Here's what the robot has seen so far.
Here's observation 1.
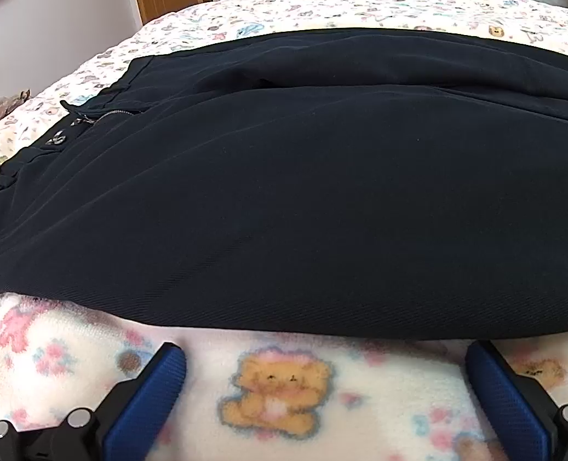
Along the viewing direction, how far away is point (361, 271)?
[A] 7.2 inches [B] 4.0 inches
[B]
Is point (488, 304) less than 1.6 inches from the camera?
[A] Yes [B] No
[B]
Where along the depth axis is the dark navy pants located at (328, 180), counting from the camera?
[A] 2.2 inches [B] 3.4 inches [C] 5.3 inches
[C]
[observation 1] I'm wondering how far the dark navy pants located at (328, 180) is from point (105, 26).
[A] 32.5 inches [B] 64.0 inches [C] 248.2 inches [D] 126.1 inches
[D]
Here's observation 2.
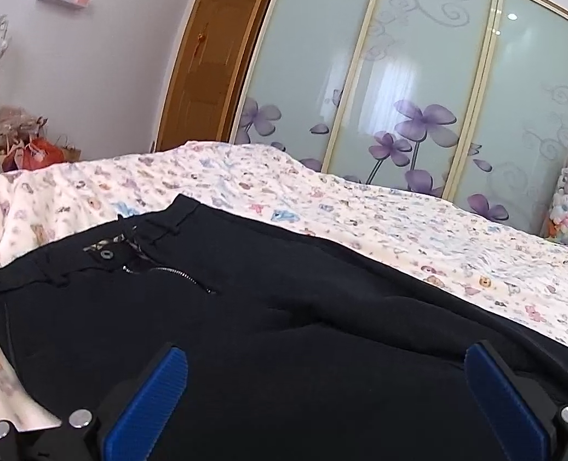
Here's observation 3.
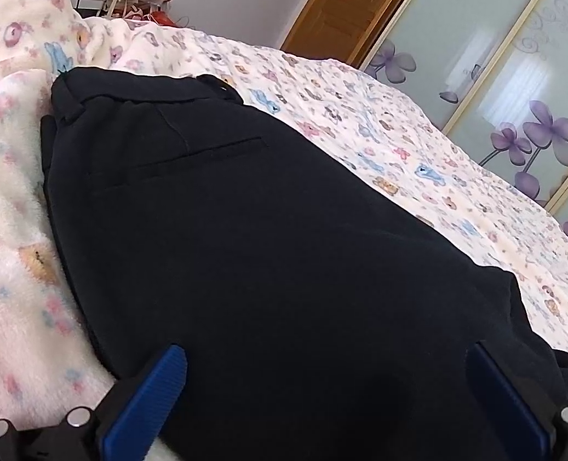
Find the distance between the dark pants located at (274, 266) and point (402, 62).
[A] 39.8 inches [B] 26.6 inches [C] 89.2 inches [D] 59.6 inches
[C]
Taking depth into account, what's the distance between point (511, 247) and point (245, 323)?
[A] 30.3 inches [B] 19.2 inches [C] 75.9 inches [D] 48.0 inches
[B]
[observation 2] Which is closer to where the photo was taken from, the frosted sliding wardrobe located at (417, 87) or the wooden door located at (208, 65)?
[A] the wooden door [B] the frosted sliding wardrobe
[B]
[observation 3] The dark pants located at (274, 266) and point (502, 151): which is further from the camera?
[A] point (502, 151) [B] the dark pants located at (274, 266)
[A]
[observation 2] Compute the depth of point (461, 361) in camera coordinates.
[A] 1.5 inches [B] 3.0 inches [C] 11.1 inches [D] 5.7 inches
[C]
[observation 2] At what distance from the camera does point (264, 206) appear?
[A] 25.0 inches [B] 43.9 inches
[A]
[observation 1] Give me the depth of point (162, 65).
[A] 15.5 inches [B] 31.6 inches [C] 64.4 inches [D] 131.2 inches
[A]
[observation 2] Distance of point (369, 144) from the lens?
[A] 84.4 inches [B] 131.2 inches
[A]
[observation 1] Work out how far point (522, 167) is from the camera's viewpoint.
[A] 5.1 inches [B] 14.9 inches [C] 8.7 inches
[A]
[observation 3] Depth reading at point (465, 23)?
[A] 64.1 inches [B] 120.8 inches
[A]
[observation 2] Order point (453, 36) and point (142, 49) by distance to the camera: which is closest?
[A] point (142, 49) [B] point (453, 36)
[B]
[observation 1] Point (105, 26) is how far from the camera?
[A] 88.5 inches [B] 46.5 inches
[A]
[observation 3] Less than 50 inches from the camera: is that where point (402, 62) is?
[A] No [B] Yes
[A]
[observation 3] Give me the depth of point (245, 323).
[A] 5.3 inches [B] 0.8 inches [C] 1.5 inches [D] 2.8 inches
[A]
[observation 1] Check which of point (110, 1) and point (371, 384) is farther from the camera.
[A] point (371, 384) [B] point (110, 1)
[B]
